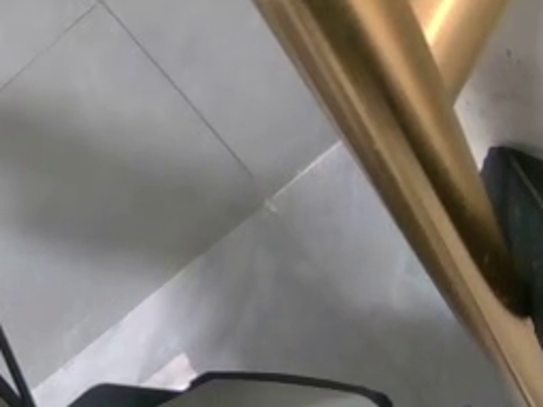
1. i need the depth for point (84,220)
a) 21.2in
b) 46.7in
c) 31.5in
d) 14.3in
c)
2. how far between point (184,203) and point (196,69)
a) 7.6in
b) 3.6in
a)
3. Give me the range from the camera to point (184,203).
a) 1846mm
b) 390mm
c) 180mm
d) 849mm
d)
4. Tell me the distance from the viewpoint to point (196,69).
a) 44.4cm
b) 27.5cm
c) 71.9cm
c)
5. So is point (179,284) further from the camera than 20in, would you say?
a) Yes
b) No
a)
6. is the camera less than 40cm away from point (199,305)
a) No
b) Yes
a)
